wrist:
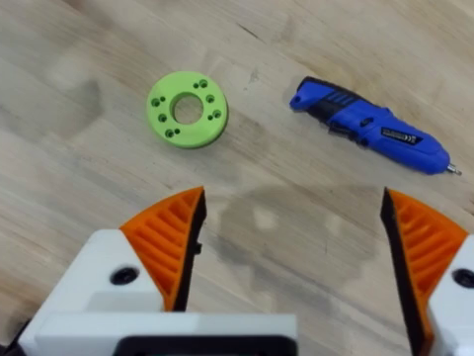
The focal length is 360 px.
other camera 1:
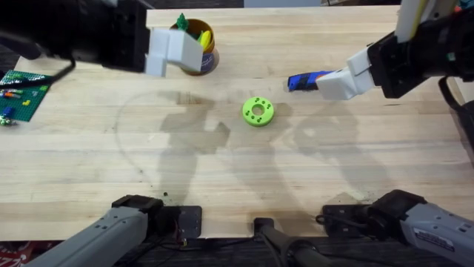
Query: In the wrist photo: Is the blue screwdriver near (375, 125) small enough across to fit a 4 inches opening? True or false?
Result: true
